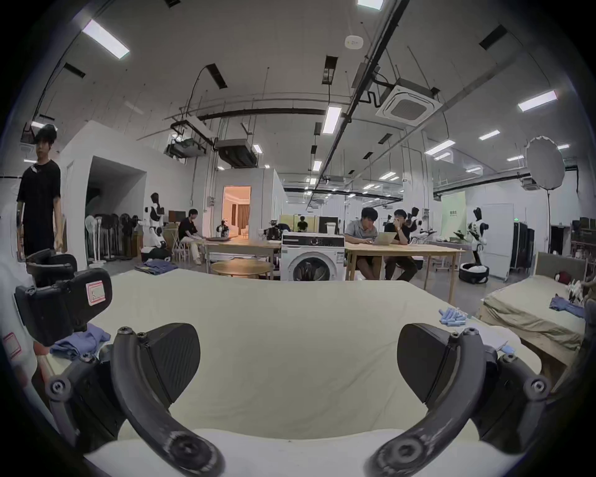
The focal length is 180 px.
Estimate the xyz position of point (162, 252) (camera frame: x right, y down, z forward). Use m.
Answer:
(-2.891, 0.306, 3.045)

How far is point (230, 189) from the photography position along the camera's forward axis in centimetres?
664.8

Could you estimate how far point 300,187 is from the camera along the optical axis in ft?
30.51

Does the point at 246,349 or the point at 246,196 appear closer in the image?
the point at 246,349

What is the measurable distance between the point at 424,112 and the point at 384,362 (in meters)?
4.00

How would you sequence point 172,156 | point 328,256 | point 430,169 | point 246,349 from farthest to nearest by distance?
point 430,169 → point 172,156 → point 328,256 → point 246,349

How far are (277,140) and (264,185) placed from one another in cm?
327.3

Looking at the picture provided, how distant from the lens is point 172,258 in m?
3.75

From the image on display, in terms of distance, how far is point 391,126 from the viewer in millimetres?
5679

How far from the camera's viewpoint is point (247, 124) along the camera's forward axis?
6.51 m

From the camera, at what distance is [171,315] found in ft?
1.71

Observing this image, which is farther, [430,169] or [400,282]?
[430,169]

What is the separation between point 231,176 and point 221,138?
1.56 metres

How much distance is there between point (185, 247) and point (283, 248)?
339.5cm

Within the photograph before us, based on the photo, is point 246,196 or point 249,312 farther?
point 246,196

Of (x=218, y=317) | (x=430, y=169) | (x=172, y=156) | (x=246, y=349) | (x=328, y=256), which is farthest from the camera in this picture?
(x=430, y=169)

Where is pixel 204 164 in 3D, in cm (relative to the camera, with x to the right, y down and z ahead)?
(-345.8, -275.9, 559.4)

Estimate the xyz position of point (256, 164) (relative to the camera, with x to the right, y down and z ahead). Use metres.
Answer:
(-1.672, -3.012, 6.656)

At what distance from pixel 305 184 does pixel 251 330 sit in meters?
9.38

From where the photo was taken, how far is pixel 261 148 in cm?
870.4

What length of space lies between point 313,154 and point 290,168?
5.160 ft

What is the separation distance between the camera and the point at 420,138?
17.812 ft

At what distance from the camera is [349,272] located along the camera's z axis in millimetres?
1742
